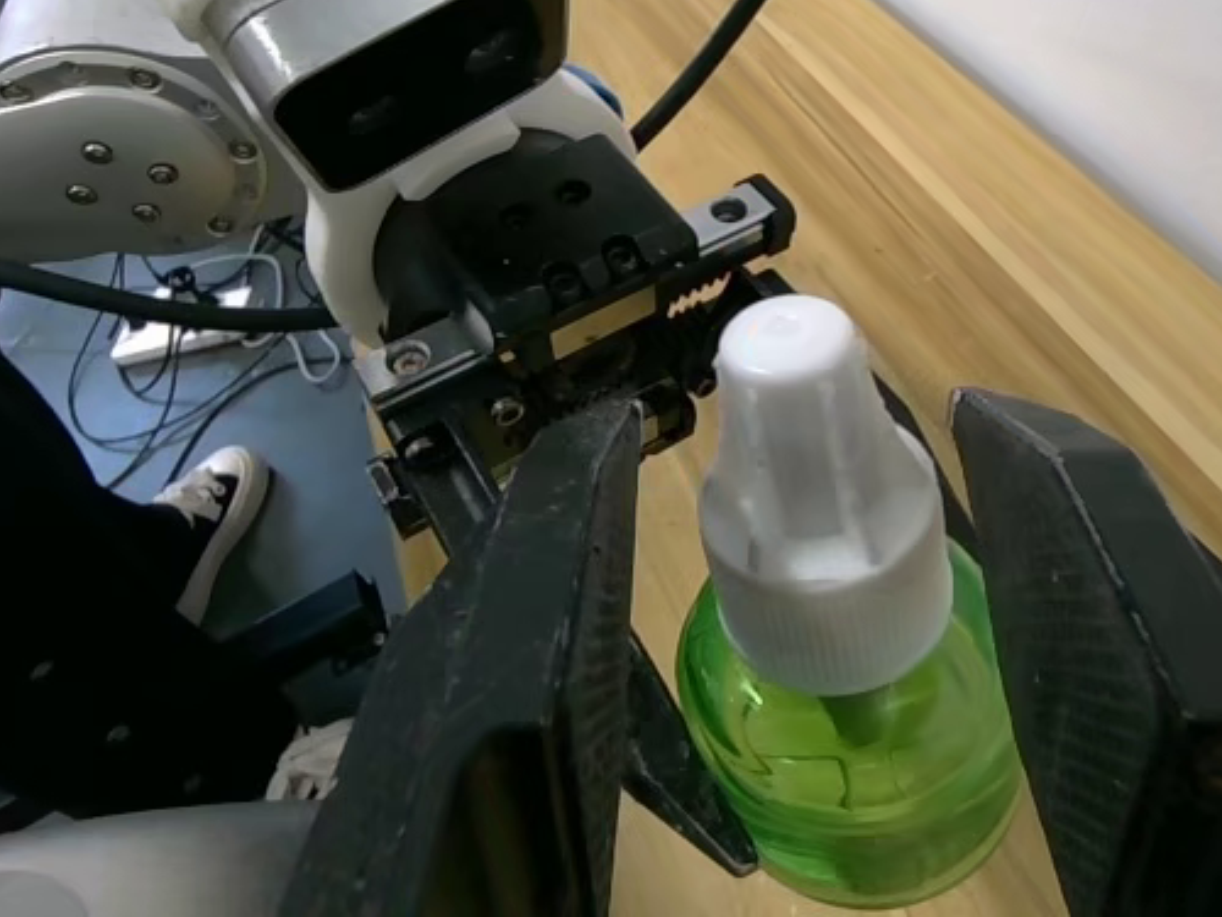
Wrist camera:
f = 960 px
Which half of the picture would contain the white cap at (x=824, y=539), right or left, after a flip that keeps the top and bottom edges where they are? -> left
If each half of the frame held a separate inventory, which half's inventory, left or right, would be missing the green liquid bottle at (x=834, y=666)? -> left
